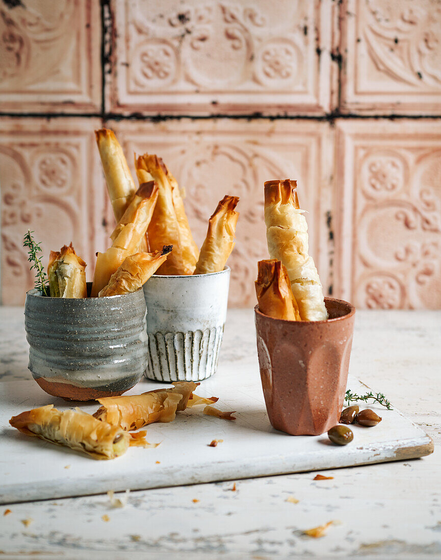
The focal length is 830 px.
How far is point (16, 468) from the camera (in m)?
0.511
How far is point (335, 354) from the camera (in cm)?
53.7
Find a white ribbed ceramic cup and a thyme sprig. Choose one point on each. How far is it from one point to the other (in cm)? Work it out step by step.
White ribbed ceramic cup: at (185, 325), depth ≈ 65.2 cm
Thyme sprig: at (35, 262), depth ≈ 61.4 cm
Difference in the image plane ≈ 12.0 cm
Depth difference = 65.2 - 61.4 = 3.8 cm
Distance = √(difference in the image plane² + depth difference²) = √(12.0² + 3.8²) = 12.6 cm
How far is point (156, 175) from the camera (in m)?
0.660
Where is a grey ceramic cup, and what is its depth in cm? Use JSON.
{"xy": [86, 344], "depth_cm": 57.7}
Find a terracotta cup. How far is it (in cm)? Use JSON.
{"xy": [305, 368], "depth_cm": 53.3}
